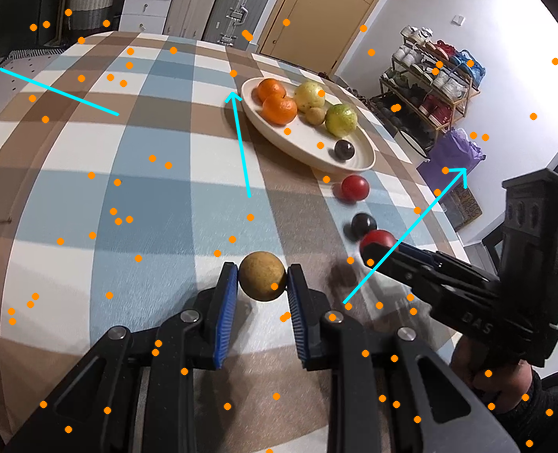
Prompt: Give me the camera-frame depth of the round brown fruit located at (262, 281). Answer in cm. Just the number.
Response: 12.1

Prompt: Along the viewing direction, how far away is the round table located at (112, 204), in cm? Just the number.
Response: 15.3

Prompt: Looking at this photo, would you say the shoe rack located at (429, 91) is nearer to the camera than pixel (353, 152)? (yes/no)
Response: No.

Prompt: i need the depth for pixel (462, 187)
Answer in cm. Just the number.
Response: 139.2

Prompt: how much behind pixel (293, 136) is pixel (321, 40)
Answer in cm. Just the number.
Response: 202.8

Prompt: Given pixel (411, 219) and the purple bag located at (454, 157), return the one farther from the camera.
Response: purple bag located at (454, 157)

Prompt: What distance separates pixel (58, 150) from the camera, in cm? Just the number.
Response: 14.6

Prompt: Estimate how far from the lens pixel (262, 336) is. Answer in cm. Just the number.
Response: 15.4

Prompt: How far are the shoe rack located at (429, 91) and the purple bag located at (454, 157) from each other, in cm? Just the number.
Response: 62.2

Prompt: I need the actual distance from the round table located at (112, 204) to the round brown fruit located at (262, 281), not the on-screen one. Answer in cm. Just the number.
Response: 13.1

